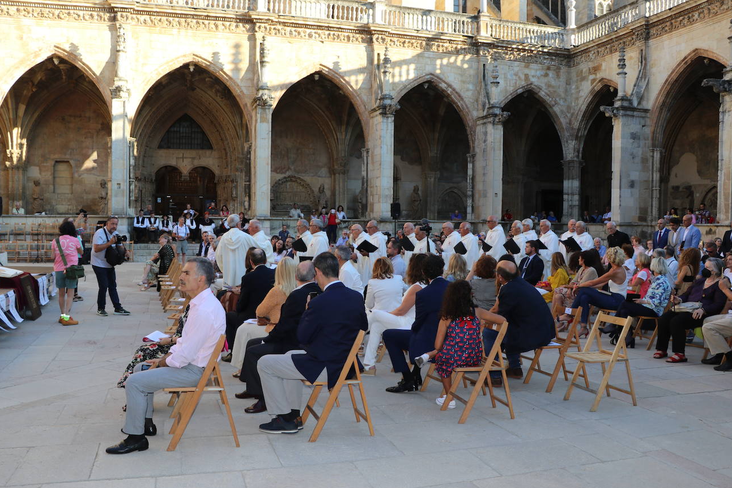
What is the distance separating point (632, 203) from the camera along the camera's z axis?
21.3 meters

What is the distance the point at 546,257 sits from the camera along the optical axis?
13.4 meters

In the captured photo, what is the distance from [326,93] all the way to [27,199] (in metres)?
12.4

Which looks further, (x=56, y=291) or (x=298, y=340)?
(x=56, y=291)

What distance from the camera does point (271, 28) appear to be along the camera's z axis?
21428 mm

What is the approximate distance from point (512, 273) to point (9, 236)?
61.1ft

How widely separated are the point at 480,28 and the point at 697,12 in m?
7.21

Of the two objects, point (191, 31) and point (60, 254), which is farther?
point (191, 31)

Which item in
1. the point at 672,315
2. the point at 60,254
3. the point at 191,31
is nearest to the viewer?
the point at 672,315

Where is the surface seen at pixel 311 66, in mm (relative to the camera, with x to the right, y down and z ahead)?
(-1887, -6114, 22022)

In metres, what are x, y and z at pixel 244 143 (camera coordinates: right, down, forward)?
(-4.86, -4.00, 25.47)

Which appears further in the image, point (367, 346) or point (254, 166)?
point (254, 166)

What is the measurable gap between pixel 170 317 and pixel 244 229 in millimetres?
10745

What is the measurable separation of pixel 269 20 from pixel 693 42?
13243mm

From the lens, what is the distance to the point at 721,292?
7.95 metres

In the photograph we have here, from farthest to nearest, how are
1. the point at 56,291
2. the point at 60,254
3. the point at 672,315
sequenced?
the point at 56,291 → the point at 60,254 → the point at 672,315

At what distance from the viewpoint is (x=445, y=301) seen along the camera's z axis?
5681mm

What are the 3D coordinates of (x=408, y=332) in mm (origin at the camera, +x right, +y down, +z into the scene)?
(422, 891, 6408)

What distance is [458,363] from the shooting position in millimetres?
5632

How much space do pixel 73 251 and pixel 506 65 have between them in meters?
18.4

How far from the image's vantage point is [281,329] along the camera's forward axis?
553 cm

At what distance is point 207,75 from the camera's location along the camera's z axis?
24003mm

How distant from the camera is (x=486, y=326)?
23.2ft
